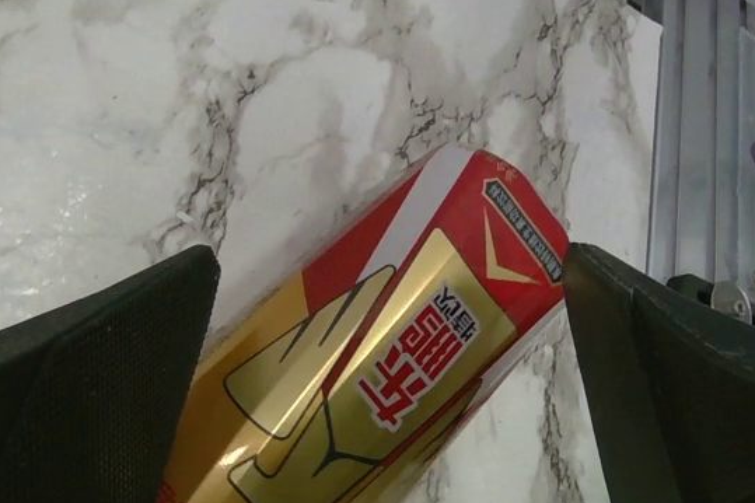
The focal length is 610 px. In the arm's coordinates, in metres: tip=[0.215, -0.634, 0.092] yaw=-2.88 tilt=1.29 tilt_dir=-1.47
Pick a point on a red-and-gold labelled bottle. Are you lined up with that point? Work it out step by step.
Red-and-gold labelled bottle: pixel (356, 369)
Where the gripper would land if it went straight down: (374, 263)
Error right in the picture ≈ -0.005 m
Error up in the picture ≈ -0.026 m
Picture right, in the arm's axes = (cos(yaw), sin(yaw)) = (cos(-2.88), sin(-2.88)) = (-0.966, -0.259)
Picture up, in the arm's axes = (-sin(yaw), cos(yaw)) = (0.259, -0.966)
Move = error right × picture right + error up × picture up = -0.005 × (-0.966, -0.259) + (-0.026) × (0.259, -0.966) = (-0.002, 0.026) m
Target = tip + move = (0.215, -0.634) + (-0.002, 0.026) = (0.213, -0.608) m
Length of the move = √((-0.002)² + 0.026²) = 0.026 m
Lined up (within 0.02 m)? 0.026 ≥ 0.02, so no
